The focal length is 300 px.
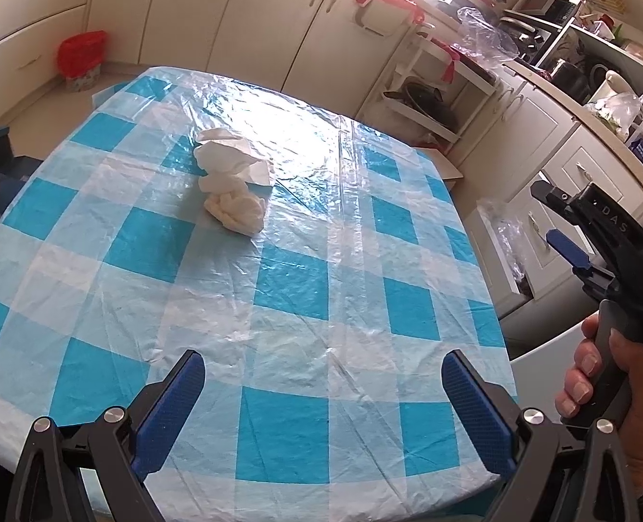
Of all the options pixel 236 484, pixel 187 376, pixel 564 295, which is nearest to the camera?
pixel 187 376

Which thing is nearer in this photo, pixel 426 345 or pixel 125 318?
pixel 125 318

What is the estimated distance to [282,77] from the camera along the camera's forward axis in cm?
111.8

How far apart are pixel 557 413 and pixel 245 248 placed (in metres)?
0.620

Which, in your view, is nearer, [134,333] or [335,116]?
[134,333]

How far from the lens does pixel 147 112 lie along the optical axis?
26.0cm

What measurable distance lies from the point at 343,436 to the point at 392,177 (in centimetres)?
32.1

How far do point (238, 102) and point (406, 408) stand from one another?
388 mm

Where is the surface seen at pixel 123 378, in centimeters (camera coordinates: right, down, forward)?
(-10.9, 6.4, 12.7)

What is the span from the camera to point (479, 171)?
37.42 inches

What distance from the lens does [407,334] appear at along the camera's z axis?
0.757 ft

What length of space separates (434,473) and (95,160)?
37.4cm

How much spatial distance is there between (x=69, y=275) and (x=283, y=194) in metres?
0.195

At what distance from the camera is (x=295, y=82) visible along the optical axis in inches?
44.78

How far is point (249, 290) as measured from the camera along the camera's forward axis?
197 mm

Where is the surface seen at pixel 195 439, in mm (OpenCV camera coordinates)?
(-67, 94, 126)

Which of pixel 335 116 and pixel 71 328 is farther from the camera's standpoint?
pixel 335 116

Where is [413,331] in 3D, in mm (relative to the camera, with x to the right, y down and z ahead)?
(77, 58, 236)

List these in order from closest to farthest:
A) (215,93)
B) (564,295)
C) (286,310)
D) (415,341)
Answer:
(286,310)
(415,341)
(215,93)
(564,295)

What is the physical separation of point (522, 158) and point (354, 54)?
77.9cm

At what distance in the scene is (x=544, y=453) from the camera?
1.82 inches

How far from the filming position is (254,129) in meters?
0.318

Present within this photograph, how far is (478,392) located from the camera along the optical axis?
80 mm
